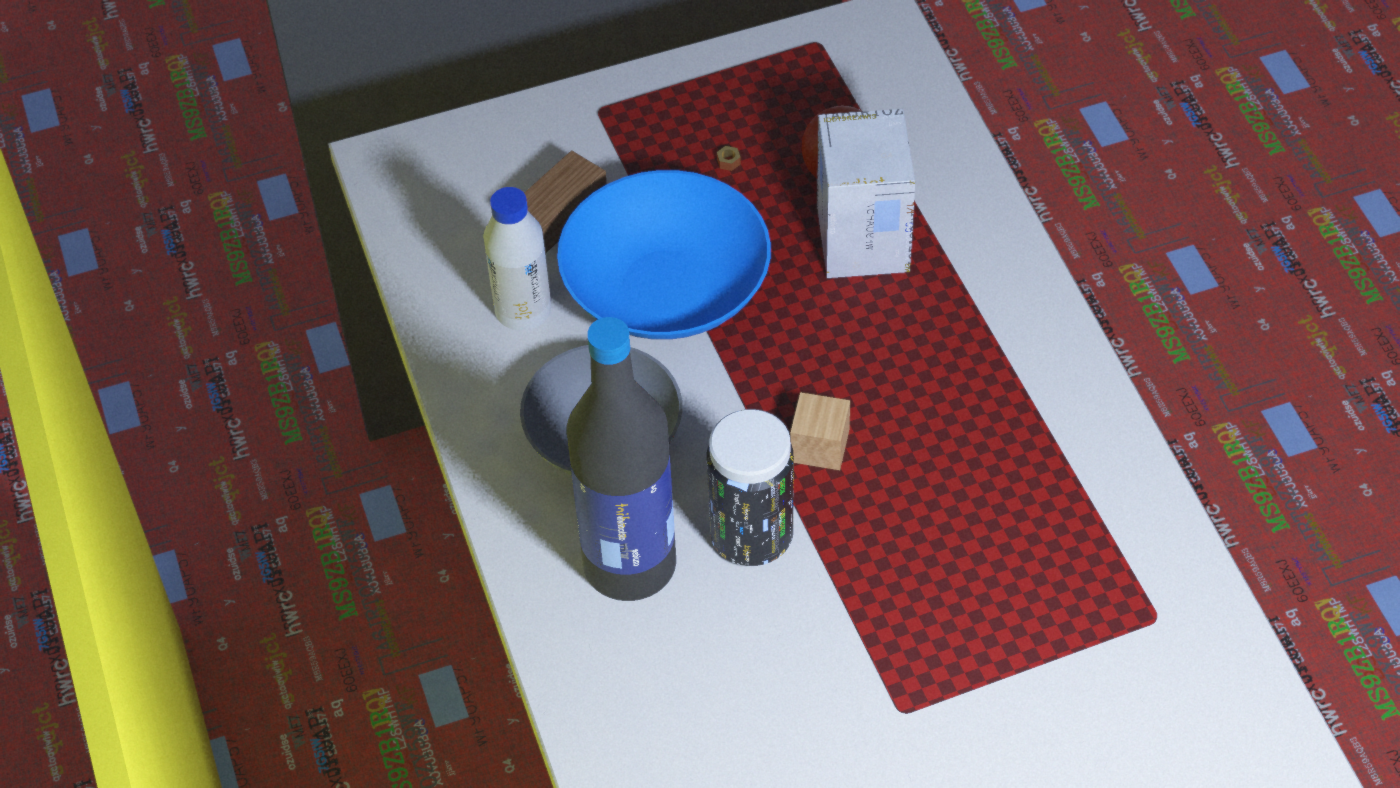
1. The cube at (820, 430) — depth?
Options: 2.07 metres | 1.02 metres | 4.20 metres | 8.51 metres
2.07 metres
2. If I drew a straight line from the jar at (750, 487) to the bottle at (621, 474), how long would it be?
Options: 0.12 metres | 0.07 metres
0.12 metres
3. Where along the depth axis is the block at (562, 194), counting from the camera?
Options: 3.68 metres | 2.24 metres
2.24 metres
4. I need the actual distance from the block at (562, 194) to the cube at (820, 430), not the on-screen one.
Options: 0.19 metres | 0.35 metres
0.35 metres
